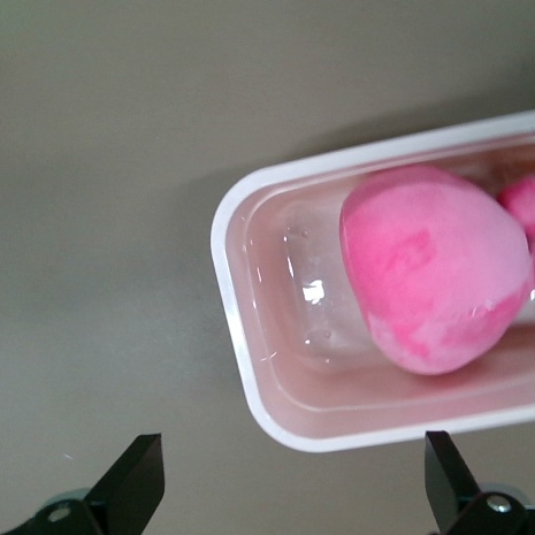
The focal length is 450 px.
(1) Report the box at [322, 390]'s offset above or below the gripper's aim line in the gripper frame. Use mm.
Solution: Down by 88 mm.
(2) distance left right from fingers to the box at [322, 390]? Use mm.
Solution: Right by 12 mm.
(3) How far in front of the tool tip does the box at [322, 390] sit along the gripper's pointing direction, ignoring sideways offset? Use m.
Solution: 0.280 m.
